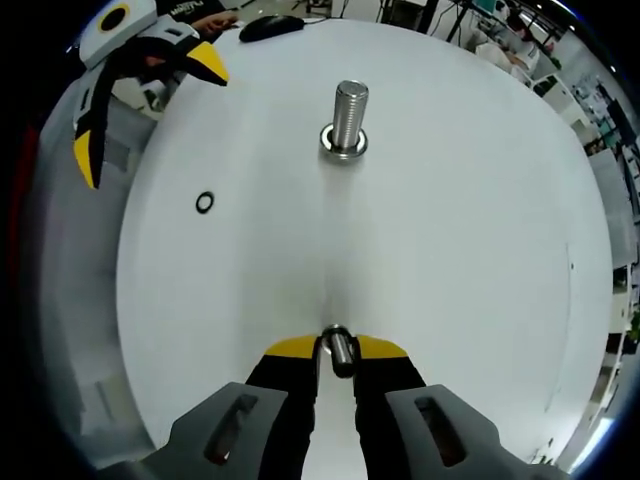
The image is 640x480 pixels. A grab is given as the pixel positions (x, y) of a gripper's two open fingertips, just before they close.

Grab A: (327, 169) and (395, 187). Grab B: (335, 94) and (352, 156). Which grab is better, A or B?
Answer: B

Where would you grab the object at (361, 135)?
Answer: [[317, 117], [376, 127]]

